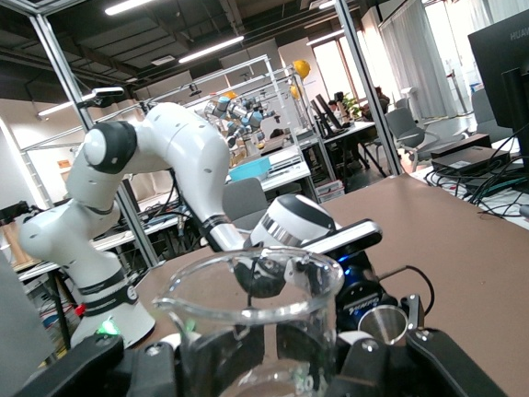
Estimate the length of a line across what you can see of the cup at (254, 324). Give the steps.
Actual size ≈ 5.0 cm
Edge pixels: (175, 324), (334, 324)
Size in pixels = 334 - 175 = 159 px
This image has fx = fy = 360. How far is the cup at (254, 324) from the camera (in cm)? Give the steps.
Distance = focal length * actual size / size in pixels = 360 * 5.0 / 159 = 11.3 cm
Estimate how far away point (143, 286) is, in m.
1.339
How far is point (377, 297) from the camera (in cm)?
38.7
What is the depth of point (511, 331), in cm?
52.1
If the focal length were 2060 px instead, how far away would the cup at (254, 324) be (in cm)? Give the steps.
Distance = focal length * actual size / size in pixels = 2060 * 5.0 / 159 = 64.8 cm
